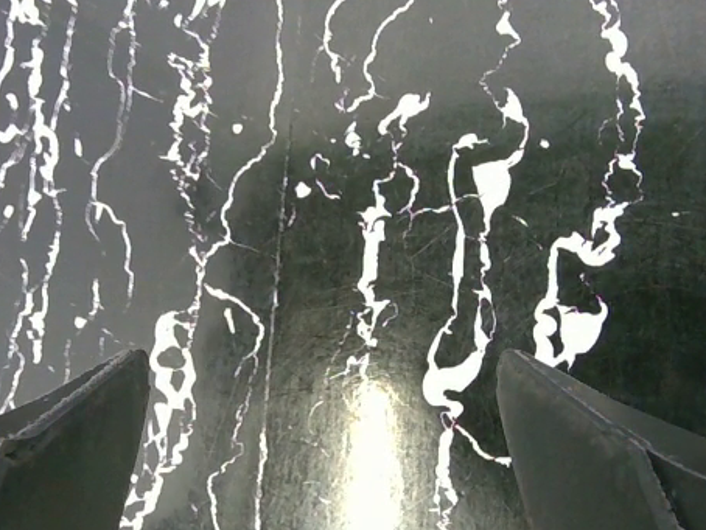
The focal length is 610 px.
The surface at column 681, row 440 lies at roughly 9.1 cm from the camera.
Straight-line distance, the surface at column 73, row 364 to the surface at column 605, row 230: 24.9 cm.
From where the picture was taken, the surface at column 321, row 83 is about 26.8 cm away.
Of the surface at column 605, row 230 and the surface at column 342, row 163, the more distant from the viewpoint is the surface at column 342, row 163.
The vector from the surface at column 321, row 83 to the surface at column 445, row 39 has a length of 5.6 cm.
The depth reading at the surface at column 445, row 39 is 24.8 cm.
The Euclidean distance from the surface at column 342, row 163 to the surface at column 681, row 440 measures 18.6 cm.
